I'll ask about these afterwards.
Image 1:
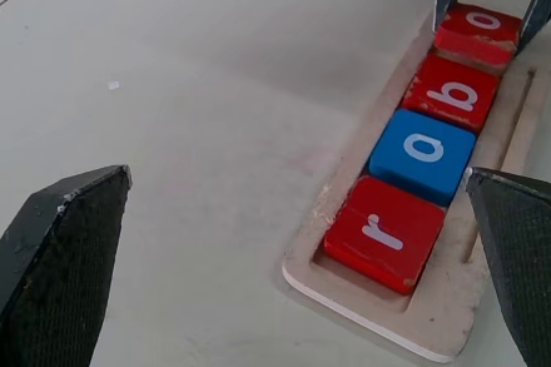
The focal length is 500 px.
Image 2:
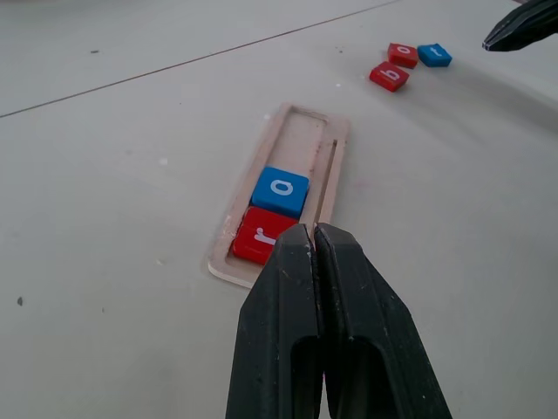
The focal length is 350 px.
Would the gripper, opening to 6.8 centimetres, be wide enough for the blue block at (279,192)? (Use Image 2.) Yes
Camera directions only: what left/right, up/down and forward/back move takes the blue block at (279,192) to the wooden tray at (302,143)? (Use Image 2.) Right 1.8 centimetres / up 4.1 centimetres / forward 5.3 centimetres
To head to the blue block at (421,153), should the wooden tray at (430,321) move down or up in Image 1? Up
